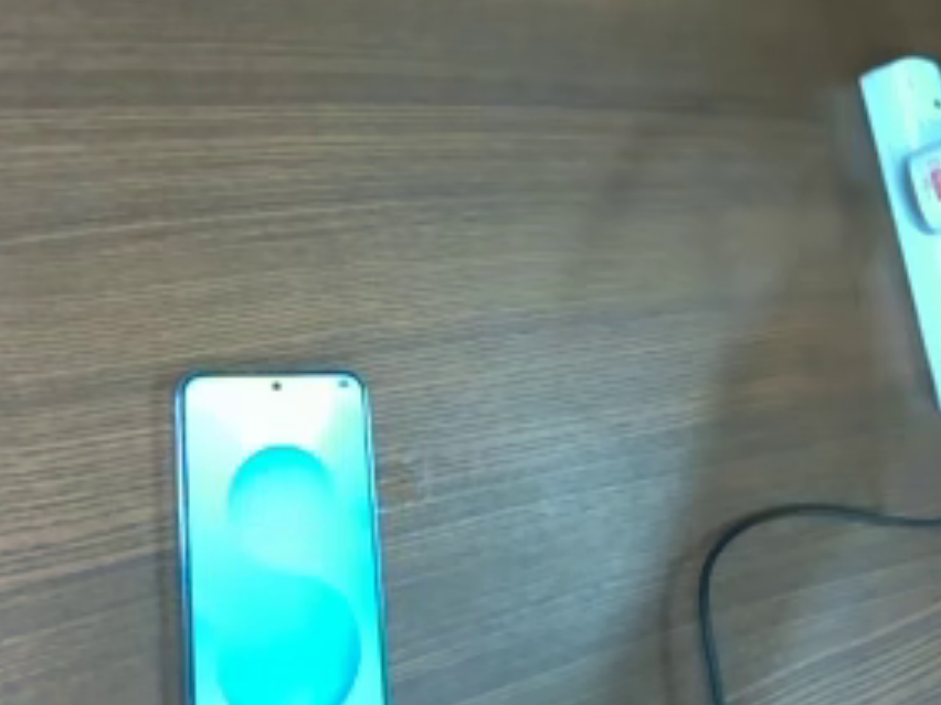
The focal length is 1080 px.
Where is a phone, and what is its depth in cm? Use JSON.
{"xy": [276, 471], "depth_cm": 36.8}
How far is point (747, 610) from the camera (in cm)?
48.3
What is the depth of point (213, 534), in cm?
35.2
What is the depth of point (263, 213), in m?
0.396
